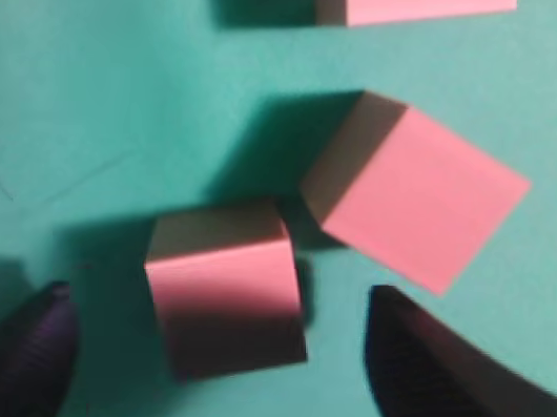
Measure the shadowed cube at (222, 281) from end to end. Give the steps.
Real size ≈ 3.8 cm
Edge pixels: (211, 210), (237, 371)
Size in pixels = √((237 − 211)² + (371 − 210)²) = 163 px
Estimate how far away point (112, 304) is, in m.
0.14
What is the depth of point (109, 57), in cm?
12.4
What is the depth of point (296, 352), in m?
0.11
